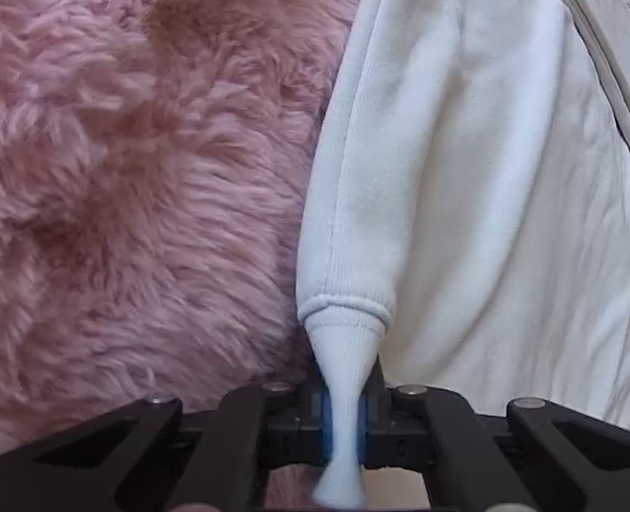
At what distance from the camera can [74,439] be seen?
81 millimetres

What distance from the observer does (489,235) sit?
205mm

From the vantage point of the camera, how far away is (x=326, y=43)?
16.0cm

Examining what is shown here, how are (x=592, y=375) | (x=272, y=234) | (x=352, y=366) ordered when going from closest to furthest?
(x=352, y=366)
(x=272, y=234)
(x=592, y=375)

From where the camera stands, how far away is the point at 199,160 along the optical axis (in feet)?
0.441

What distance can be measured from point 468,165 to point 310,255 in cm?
9.8

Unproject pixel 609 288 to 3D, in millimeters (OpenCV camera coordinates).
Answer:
(191, 23, 315)

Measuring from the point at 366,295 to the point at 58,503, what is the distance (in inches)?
3.49

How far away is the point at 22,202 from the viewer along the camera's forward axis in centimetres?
9.9

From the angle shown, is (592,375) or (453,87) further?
(592,375)

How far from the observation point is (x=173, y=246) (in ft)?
0.423

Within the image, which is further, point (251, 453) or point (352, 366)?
point (352, 366)

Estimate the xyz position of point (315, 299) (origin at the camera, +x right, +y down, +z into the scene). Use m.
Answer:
(0.000, 0.010, 0.128)

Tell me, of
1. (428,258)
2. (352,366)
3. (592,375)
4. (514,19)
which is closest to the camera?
(352,366)

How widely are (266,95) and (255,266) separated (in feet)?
0.160

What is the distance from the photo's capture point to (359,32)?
0.541 feet

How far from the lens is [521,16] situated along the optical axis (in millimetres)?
246

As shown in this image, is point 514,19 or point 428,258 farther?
point 514,19

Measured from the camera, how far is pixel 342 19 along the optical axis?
165mm

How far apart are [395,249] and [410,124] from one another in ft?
0.155

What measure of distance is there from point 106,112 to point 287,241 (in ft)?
0.209

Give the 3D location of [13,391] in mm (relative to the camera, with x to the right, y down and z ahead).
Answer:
(-62, 28, 96)

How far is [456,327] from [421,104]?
7.9 centimetres
